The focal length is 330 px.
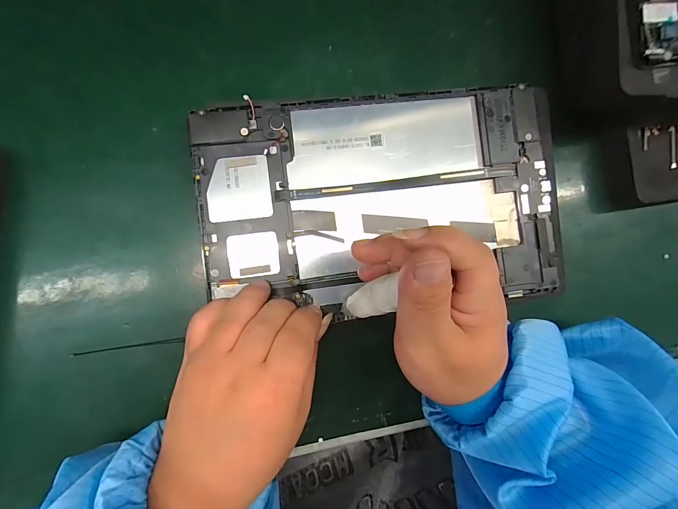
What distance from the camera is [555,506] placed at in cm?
15.7

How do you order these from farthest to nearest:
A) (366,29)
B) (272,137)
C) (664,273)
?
(664,273) → (366,29) → (272,137)

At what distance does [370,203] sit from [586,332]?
171 mm

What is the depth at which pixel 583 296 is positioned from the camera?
0.267 m

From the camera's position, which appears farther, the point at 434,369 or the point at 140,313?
the point at 140,313

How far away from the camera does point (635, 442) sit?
0.503ft

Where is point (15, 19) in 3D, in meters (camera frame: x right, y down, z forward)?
(-0.225, -0.164, 0.228)

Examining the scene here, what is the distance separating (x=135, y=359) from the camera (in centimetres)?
23.2

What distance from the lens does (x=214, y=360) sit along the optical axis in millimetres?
171

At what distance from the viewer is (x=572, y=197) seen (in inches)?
10.47

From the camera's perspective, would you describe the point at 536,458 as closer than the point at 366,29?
Yes

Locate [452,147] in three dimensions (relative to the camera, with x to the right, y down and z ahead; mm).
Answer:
(80, -75, 231)

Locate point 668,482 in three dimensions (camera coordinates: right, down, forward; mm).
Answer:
(141, 98, 141)

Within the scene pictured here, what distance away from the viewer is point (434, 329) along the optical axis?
0.486 ft

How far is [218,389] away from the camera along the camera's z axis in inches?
6.41

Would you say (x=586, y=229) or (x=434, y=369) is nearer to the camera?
(x=434, y=369)

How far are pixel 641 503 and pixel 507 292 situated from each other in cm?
12.0

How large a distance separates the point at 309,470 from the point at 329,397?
64mm

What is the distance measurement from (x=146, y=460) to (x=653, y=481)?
23.8 cm

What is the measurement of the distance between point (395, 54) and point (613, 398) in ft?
0.859

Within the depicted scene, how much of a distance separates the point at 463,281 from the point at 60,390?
0.273 meters

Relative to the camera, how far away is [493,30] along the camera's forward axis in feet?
0.860

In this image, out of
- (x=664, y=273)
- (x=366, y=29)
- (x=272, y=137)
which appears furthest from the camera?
(x=664, y=273)
